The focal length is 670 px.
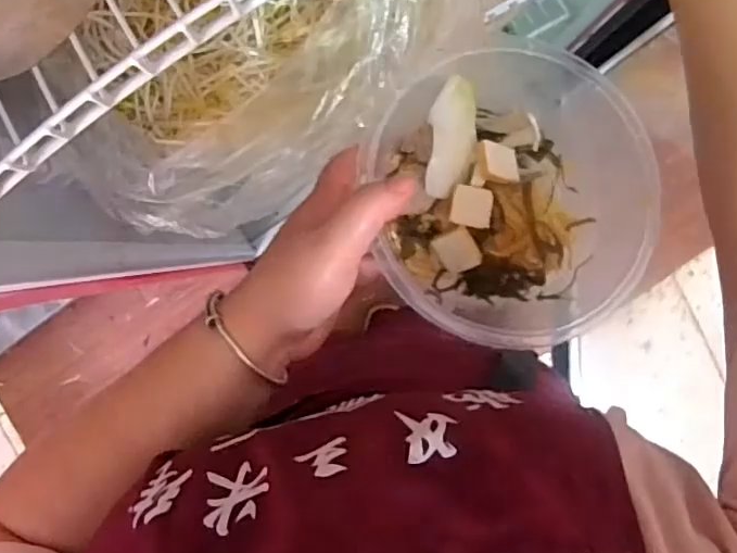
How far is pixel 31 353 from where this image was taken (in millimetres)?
1390

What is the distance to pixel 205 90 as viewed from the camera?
45.9 centimetres

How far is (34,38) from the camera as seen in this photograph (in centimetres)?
21.5

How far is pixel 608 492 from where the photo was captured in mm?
240

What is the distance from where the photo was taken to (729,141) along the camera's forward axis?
319 millimetres

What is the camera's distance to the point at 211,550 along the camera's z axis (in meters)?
0.226

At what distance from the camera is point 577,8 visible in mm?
768
